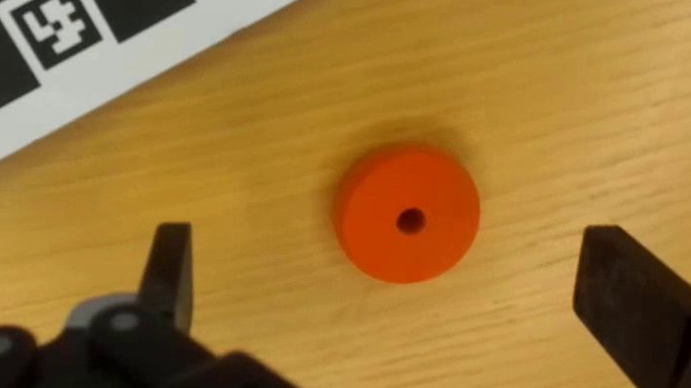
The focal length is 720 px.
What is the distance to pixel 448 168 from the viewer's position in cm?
18.5

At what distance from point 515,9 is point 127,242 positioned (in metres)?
0.116

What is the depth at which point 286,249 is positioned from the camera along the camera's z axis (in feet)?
0.645

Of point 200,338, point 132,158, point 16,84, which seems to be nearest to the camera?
point 16,84

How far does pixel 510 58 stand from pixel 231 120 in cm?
7.2

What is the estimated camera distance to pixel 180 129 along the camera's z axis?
17.9 centimetres

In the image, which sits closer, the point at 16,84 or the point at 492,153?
the point at 16,84

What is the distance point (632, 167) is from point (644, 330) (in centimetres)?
7.3

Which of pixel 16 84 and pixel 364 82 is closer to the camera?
pixel 16 84

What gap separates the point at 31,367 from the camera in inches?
3.96

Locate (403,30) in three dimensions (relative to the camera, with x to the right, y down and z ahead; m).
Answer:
(0.014, -0.041, 0.180)

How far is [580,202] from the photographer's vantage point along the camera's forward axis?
0.676ft

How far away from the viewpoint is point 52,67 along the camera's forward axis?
154mm

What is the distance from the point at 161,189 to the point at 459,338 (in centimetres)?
9.6

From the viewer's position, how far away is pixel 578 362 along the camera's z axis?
22.5 cm

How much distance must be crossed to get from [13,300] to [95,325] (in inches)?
3.67

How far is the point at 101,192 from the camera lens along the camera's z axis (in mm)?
182

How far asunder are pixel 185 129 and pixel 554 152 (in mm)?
98

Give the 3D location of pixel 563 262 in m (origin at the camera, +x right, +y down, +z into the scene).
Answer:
(0.060, 0.019, 0.212)

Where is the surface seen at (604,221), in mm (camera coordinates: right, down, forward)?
(70, 7, 210)

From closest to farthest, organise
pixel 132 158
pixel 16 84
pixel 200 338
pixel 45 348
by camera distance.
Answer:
1. pixel 45 348
2. pixel 16 84
3. pixel 132 158
4. pixel 200 338

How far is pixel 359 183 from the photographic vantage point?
18.3 cm

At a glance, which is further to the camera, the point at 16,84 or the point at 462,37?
the point at 462,37
